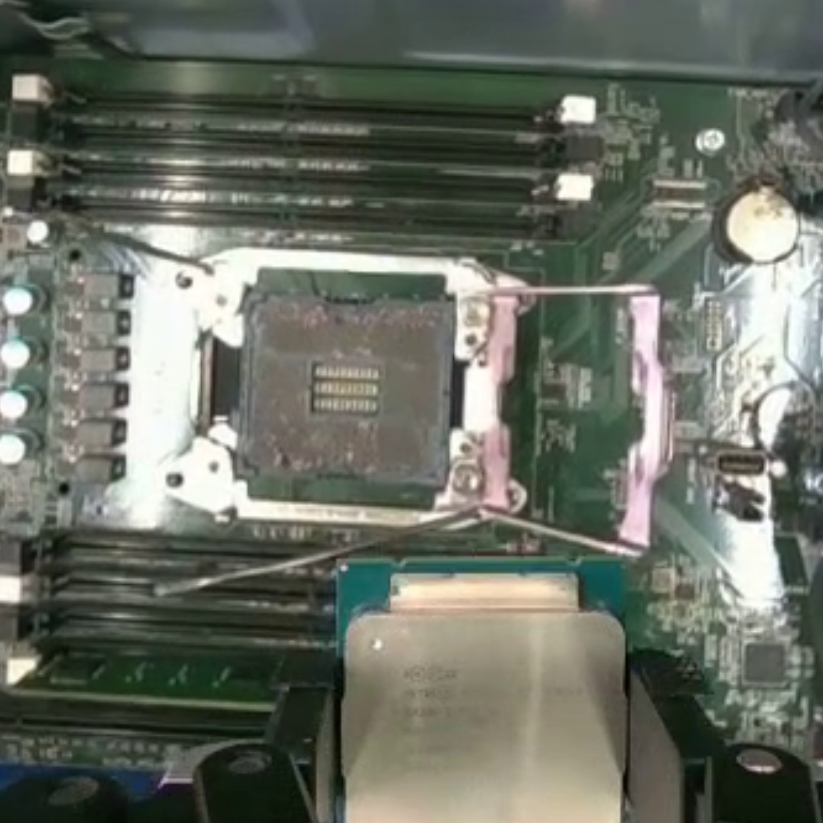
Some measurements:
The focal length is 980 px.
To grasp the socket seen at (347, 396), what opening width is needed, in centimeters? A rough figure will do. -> 9 centimeters
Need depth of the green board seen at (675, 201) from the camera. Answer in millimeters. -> 280 millimeters
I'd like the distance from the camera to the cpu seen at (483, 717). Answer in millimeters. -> 144 millimeters
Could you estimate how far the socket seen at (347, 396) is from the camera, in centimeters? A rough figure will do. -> 28 centimeters
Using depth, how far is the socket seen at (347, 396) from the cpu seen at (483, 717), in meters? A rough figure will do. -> 0.14 meters
